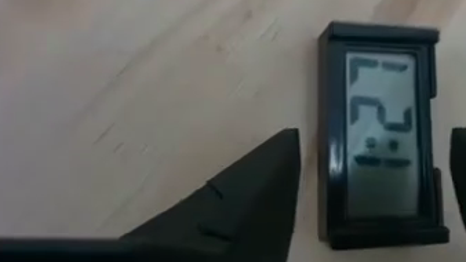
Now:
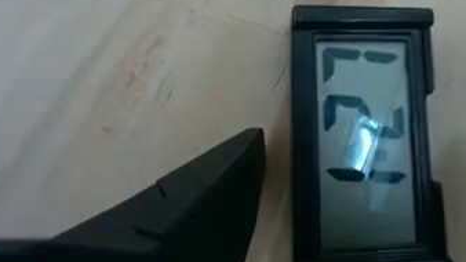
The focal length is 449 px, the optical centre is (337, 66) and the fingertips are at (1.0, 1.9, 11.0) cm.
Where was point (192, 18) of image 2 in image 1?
out of view
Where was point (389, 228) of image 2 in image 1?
[398, 202]
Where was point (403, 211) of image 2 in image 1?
[409, 190]
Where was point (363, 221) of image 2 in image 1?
[378, 196]
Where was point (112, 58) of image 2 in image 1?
out of view
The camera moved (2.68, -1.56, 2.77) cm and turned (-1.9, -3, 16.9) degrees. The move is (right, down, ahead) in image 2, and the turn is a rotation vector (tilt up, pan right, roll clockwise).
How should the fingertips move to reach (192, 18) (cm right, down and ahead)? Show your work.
Same point in image 1: out of view, so can't triangulate
Depth by eye ~ 11.5 cm
Right of the camera = (x - centre x) * depth / focal length = (192 - 337) * 11.5 / 449 = -3.7 cm
Down from the camera = (y - centre y) * depth / focal length = (18 - 66) * 11.5 / 449 = -1.2 cm
Offset = (right, down, depth) - fingertips = (-3.7, -1.2, 11.5) - (1.0, 1.9, 11.0) = (-4.7, -3.1, 0.5) cm
Between the fingers? no
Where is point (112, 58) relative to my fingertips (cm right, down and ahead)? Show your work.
Same point in image 1: out of view, so can't triangulate
Depth by eye ~ 11.0 cm
Right of the camera = (x - centre x) * depth / focal length = (112 - 337) * 11.0 / 449 = -5.5 cm
Down from the camera = (y - centre y) * depth / focal length = (58 - 66) * 11.0 / 449 = -0.2 cm
Offset = (right, down, depth) - fingertips = (-5.5, -0.2, 11.0) - (1.0, 1.9, 11.0) = (-6.5, -2.1, 0.0) cm
Between the fingers? no
